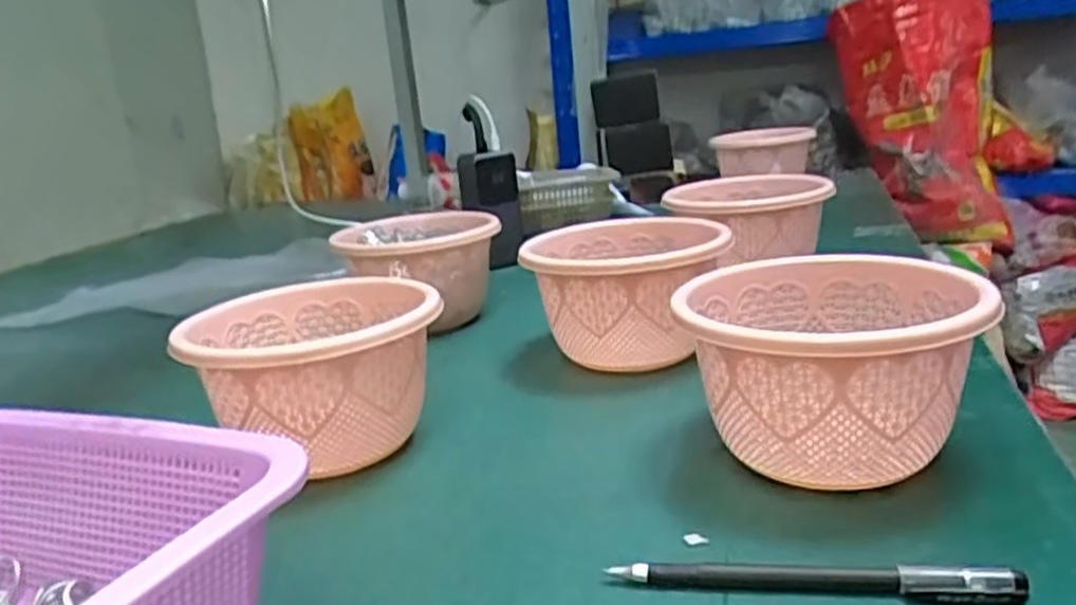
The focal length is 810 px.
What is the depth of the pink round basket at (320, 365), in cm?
47.4
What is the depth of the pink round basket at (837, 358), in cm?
40.7
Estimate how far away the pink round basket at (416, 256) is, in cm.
70.3
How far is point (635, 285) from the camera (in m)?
0.54
